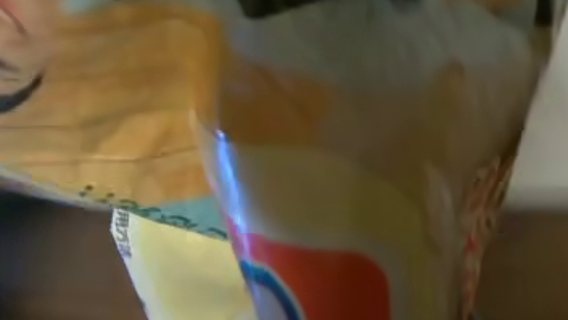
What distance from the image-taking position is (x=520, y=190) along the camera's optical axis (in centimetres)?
32.0

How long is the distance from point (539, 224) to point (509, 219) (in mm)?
19

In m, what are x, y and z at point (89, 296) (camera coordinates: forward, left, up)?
(0.311, 0.104, -0.073)

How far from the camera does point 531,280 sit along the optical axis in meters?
0.292

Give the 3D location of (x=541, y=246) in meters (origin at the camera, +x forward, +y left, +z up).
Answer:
(0.301, -0.155, -0.053)

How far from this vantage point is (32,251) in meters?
0.327

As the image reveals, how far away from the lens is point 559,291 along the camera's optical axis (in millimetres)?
287

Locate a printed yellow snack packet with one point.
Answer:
[333,143]

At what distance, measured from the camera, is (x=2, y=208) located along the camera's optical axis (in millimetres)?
342

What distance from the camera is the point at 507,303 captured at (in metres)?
0.287

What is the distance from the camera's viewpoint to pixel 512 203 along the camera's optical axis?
0.316 metres

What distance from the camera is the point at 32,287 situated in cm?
31.6
